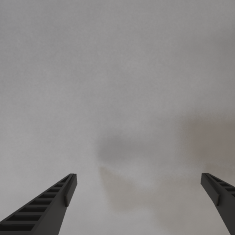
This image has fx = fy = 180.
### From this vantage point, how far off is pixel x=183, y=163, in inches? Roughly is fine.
About 6 inches

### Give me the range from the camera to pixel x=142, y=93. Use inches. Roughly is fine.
About 5 inches

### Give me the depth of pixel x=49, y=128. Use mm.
About 141 millimetres

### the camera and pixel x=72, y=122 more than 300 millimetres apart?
No

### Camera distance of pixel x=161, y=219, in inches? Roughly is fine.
About 7 inches

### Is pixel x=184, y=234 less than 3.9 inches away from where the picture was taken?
No

